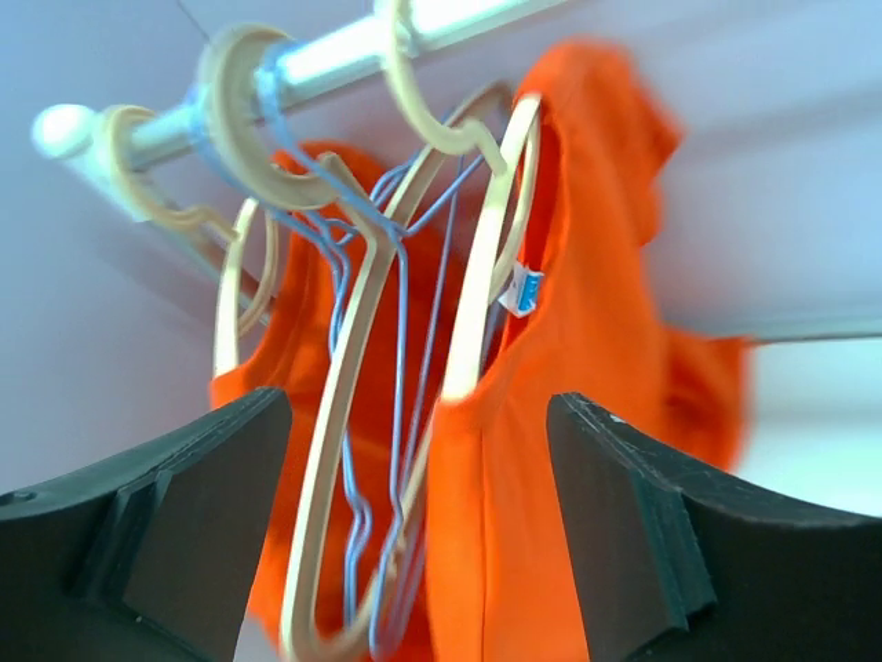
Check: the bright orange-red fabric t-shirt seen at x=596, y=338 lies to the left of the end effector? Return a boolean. False
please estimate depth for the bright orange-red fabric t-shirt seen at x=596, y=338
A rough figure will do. ~31 cm
